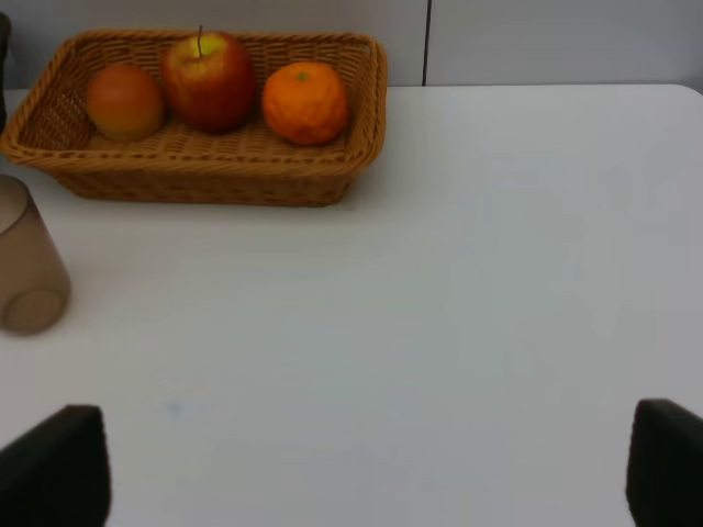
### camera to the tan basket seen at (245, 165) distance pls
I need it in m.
The camera sees the tan basket seen at (245, 165) at a depth of 0.503 m.

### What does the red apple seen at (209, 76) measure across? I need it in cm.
The real width of the red apple seen at (209, 76) is roughly 7.8 cm.

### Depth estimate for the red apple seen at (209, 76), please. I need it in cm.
The estimated depth of the red apple seen at (209, 76) from the camera is 56.9 cm.

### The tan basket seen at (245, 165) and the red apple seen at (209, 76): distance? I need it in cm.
The estimated distance from the red apple seen at (209, 76) to the tan basket seen at (245, 165) is 11.5 cm.

